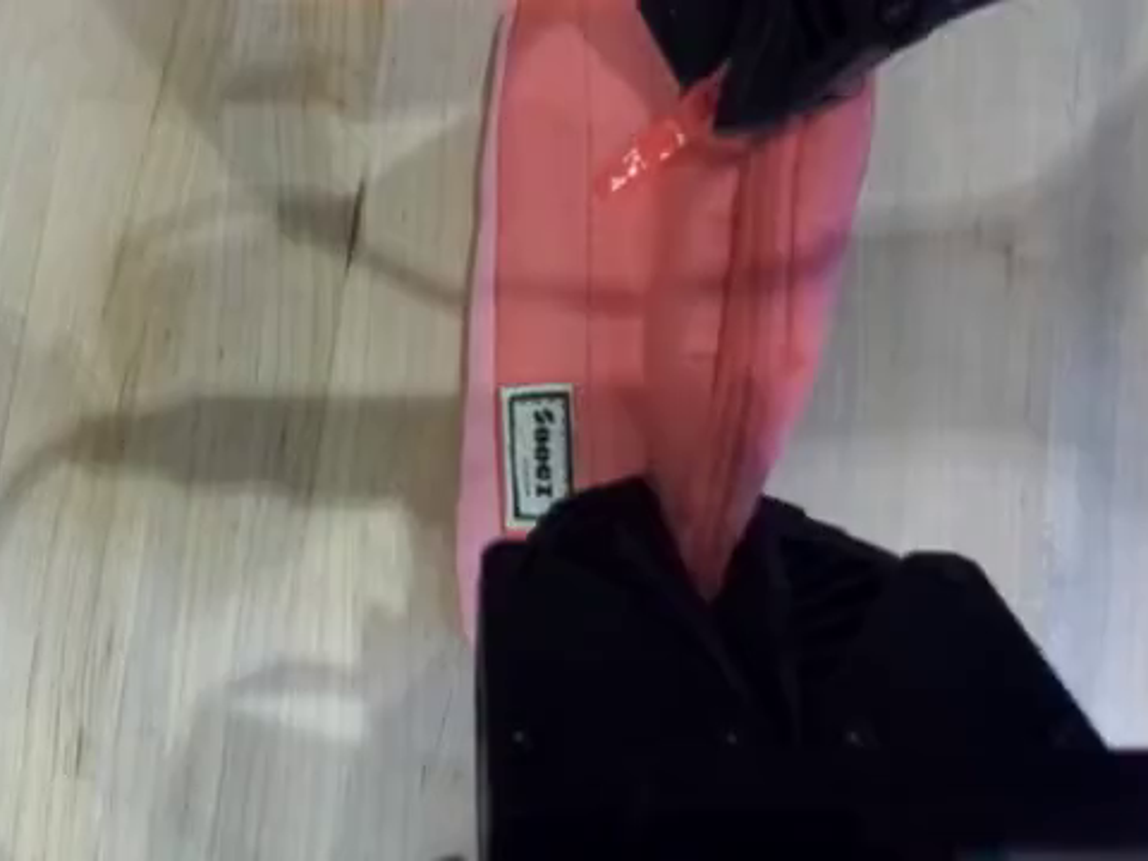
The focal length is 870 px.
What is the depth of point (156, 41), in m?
0.270
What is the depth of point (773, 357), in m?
0.190
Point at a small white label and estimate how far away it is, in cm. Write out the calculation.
Position in the image: (534, 405)
Opposite edges: (505, 458), (572, 456)
Apparent size = √((572 - 505)² + (458 - 456)²) = 67 px
Physical size ≈ 1.7 cm
Depth = focal length · physical size / apparent size = 870 · 1.7 / 67 = 22.1 cm
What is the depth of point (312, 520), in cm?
25.9
